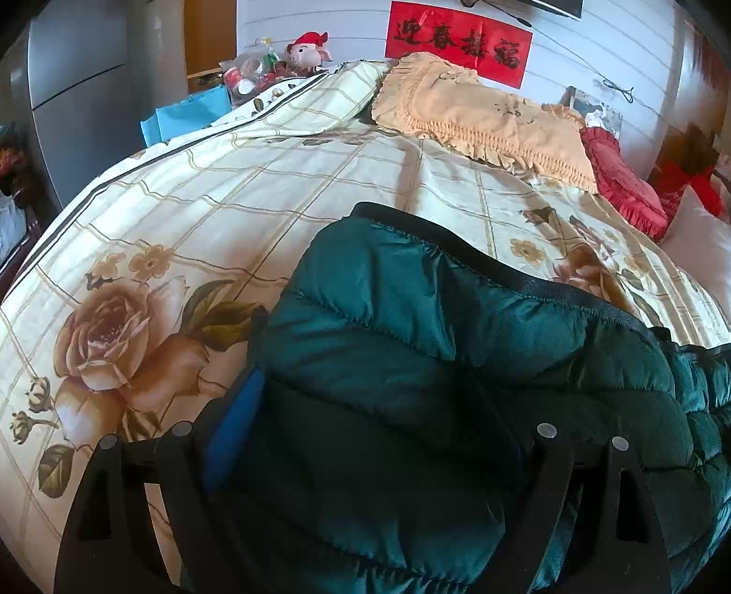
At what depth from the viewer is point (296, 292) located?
0.129 metres

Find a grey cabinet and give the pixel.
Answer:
(76, 87)

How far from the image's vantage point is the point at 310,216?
292mm

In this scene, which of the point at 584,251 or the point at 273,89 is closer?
the point at 584,251

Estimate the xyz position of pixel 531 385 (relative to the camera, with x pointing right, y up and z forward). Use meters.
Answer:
(0.072, -0.038, 0.106)

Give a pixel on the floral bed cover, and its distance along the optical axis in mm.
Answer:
(203, 204), 301 mm

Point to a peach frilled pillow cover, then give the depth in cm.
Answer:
[485,119], 60.2 cm

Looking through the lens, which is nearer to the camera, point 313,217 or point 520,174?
point 313,217

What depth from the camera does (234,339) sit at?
187mm

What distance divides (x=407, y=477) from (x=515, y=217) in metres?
0.345

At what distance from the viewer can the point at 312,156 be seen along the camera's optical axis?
0.404 meters

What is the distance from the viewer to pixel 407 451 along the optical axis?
0.096 meters

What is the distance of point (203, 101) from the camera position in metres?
0.548

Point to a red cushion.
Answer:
[625,191]

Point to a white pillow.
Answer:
(703,260)

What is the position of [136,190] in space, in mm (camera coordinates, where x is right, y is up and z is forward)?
(-322, 151, 290)

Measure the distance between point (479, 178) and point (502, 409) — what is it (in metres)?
0.414

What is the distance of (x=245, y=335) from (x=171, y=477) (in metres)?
0.147

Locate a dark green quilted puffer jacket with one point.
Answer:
(413, 322)

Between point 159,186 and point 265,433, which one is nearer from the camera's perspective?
point 265,433

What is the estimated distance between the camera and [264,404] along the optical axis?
108 mm

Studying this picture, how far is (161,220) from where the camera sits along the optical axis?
10.91 inches

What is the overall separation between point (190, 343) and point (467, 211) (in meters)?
0.319
